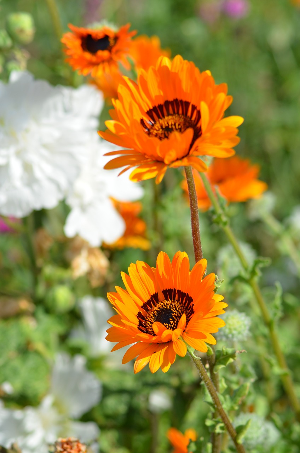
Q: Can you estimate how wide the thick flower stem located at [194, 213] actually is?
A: 0.3 centimetres
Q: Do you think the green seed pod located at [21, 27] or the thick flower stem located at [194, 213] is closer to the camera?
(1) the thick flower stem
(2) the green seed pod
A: 1
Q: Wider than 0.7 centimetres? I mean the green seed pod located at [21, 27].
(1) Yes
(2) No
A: 1
